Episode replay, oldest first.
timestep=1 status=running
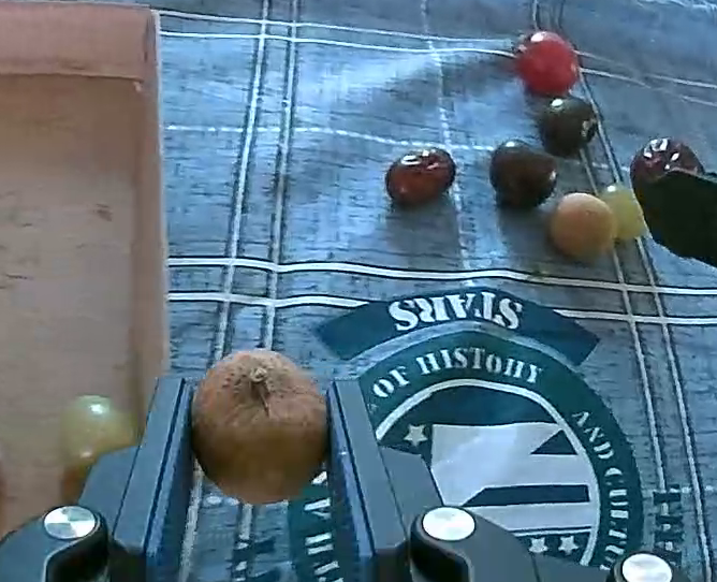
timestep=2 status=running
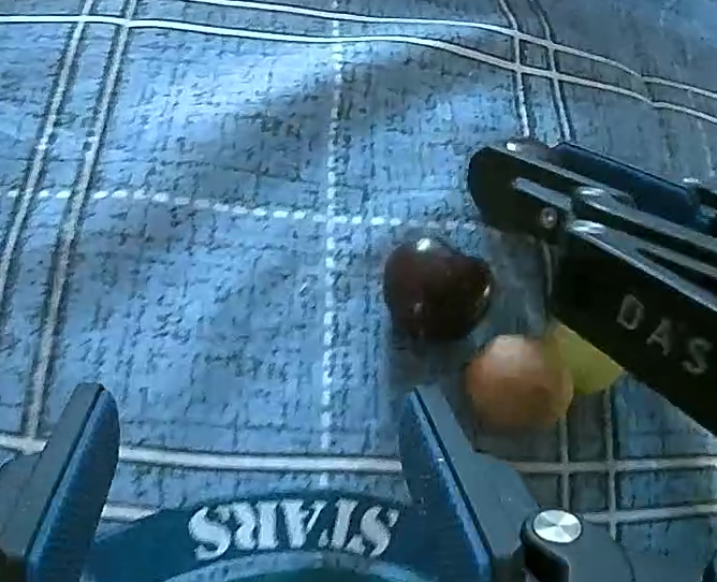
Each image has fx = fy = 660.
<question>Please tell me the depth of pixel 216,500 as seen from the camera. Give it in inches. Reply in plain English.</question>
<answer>5.9 inches from the camera.</answer>
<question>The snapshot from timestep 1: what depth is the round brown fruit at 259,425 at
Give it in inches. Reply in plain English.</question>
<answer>Approximately 4.2 inches.</answer>
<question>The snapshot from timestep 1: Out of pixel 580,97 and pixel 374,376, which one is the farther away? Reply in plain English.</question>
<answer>Pixel 580,97, by depth.</answer>
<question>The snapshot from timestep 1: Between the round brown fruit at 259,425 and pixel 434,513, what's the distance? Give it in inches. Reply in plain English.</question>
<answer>Just about 1.4 inches.</answer>
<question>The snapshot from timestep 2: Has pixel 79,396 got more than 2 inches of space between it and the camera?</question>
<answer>yes</answer>
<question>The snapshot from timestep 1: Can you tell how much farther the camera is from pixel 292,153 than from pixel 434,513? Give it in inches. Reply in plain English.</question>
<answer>7.0 inches.</answer>
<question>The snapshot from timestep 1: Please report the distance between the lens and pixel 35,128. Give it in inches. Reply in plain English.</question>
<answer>9.6 inches, roughly.</answer>
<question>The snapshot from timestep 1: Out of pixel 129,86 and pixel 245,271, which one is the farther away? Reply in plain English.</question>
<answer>The more distant is pixel 129,86.</answer>
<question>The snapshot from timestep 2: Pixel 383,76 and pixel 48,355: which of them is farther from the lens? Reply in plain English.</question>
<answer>pixel 383,76</answer>
